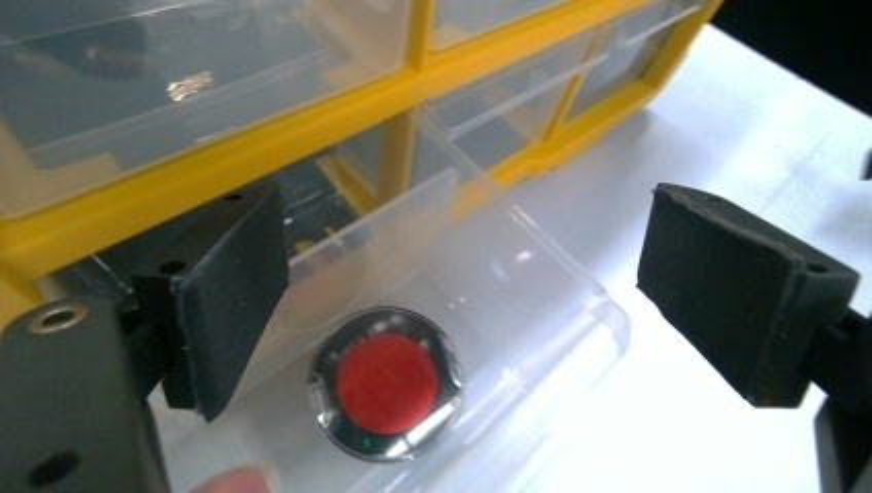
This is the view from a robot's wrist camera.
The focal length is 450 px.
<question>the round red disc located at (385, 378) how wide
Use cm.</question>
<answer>Roughly 3.8 centimetres</answer>
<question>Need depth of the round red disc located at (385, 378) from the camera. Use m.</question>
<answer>Roughly 0.173 metres</answer>
